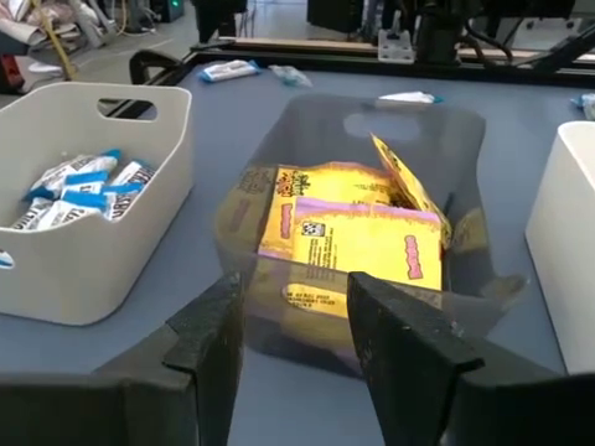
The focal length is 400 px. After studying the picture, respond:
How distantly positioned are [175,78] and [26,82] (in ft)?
9.54

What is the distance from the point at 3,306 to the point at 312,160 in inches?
9.39

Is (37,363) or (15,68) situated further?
(15,68)

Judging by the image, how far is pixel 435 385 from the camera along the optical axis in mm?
66

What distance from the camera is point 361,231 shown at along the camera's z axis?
22.5cm

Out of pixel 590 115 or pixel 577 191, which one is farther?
pixel 590 115

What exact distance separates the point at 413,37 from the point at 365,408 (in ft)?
2.03

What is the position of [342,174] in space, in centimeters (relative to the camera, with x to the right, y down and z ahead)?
(2.9, -3.3, 27.3)

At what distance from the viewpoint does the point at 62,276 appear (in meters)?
0.20

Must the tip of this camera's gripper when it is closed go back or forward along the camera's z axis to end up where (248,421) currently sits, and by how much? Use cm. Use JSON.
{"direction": "forward", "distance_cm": 8.4}

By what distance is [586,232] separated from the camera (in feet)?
0.72

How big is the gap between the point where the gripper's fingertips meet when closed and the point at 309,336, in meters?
0.10

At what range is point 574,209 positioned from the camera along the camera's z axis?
0.24 meters

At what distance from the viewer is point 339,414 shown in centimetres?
20.0

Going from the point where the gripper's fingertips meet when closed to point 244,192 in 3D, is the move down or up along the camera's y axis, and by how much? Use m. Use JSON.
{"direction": "up", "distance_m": 0.037}

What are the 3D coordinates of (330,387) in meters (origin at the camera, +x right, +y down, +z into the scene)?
(0.017, 0.086, 0.211)

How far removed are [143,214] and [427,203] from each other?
19.0cm

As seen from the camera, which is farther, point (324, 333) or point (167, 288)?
point (167, 288)

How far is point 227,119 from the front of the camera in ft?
1.53

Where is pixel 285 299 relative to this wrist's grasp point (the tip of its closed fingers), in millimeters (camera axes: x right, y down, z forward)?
(-6, 15, 79)

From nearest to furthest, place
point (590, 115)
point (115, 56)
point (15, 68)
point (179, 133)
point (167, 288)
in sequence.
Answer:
1. point (167, 288)
2. point (179, 133)
3. point (590, 115)
4. point (15, 68)
5. point (115, 56)

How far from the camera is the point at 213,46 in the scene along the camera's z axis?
0.64 m

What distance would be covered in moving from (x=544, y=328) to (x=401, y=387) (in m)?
0.21

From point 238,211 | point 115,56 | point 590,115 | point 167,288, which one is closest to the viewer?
point 238,211

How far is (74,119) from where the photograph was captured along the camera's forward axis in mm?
344

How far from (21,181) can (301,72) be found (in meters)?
0.42

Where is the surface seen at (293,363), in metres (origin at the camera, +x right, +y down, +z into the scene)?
(-0.003, 0.078, 0.221)
